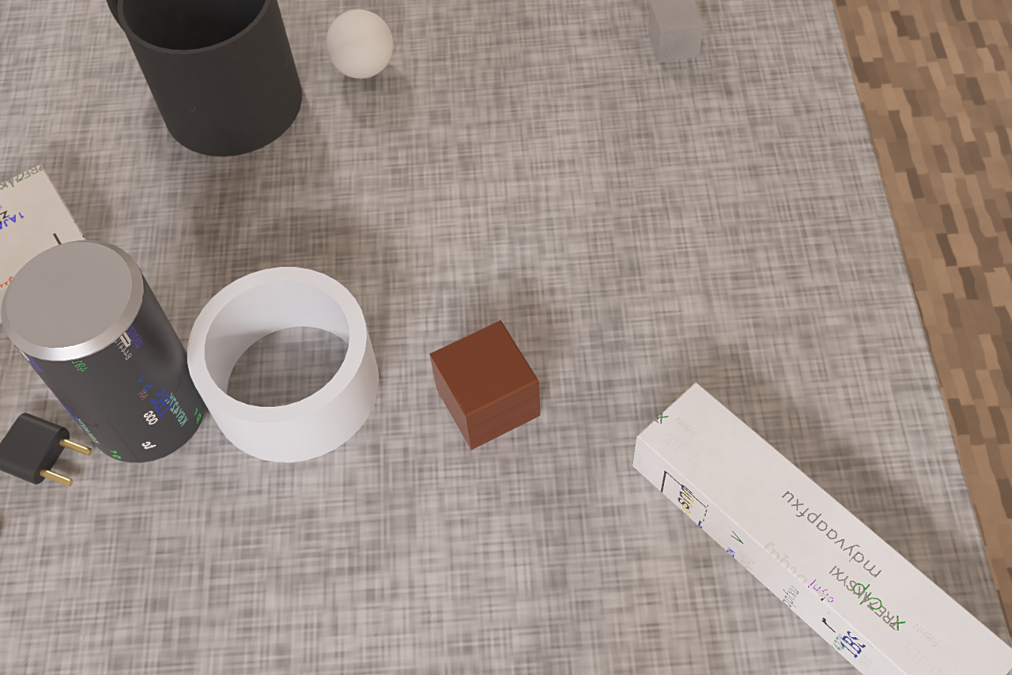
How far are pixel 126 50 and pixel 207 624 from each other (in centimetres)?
40.4

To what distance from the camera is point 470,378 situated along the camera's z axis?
60.1 cm

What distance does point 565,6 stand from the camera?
0.789m

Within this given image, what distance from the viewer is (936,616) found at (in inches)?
21.01

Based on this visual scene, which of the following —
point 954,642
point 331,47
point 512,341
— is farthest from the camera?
point 331,47

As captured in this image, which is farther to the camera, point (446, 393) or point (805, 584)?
point (446, 393)

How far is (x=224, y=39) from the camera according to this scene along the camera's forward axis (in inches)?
30.19

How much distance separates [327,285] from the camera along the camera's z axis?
0.626 m

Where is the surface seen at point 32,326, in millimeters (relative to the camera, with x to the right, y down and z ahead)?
(-216, -5, 533)

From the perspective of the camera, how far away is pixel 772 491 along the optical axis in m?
0.567

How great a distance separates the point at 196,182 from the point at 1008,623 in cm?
116.8

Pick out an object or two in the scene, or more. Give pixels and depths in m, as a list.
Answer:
- block (486, 384): 0.599 m

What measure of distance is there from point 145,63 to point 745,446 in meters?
0.403

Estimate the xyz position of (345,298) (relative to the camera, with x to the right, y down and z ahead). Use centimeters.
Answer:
(-8.5, -2.1, 62.1)

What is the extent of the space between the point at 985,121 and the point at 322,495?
1541 mm

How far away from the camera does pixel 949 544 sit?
590mm

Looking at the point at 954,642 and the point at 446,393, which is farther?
the point at 446,393

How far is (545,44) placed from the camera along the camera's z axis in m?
0.772
